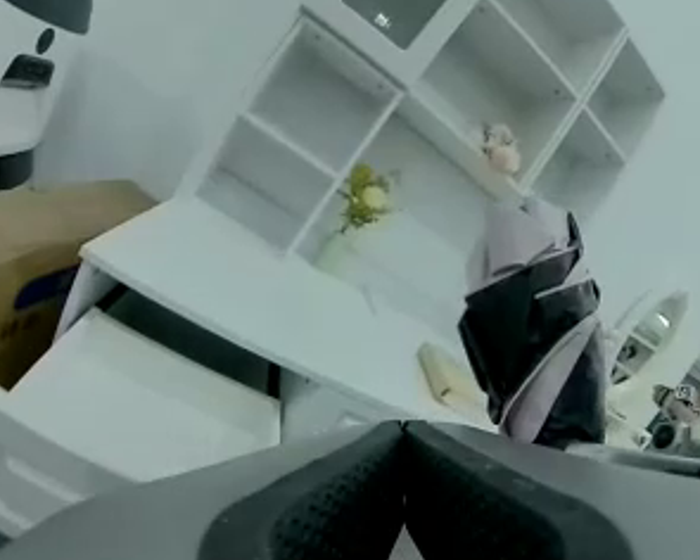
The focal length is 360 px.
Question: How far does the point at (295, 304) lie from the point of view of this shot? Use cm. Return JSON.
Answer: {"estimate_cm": 75.1}

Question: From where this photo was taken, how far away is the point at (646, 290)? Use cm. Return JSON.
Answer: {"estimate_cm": 147.7}

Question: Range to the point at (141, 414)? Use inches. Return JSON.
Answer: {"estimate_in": 18.3}

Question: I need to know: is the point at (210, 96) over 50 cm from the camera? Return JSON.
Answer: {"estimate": true}

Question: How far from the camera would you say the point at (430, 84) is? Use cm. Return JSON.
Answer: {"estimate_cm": 99.4}

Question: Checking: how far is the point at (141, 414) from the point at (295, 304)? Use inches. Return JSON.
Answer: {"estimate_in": 14.3}

